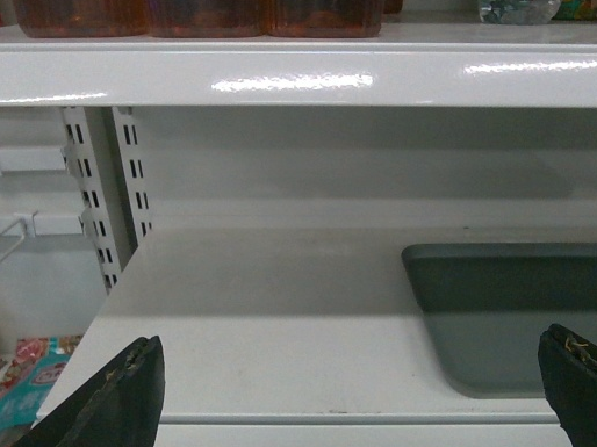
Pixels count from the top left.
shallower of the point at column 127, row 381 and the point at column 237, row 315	the point at column 127, row 381
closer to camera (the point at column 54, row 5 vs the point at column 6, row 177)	the point at column 54, row 5
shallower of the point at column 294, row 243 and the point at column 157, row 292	the point at column 157, row 292
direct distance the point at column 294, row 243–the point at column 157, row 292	192 mm
